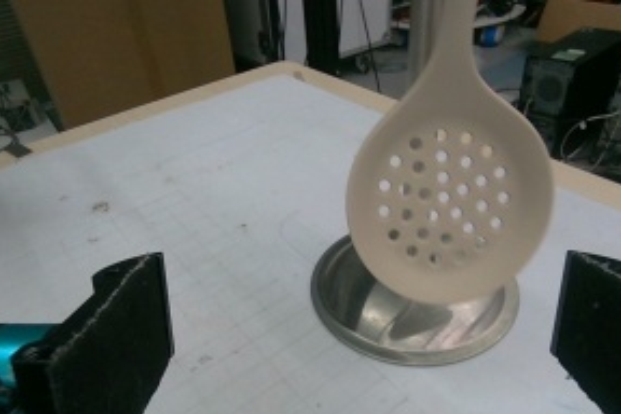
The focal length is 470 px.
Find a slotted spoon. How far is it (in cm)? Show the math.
Position in the image: (451, 184)
Endpoints: (385, 118), (548, 211)
Size in pixels = sqrt((548 - 385)^2 + (211 - 118)^2) = 188 px
Actual size ≈ 9.5 cm
Depth = focal length * actual size / size in pixels = 470 * 9.5 / 188 = 23.8 cm
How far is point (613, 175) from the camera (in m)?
1.522
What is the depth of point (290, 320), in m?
0.328
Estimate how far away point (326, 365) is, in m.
0.296
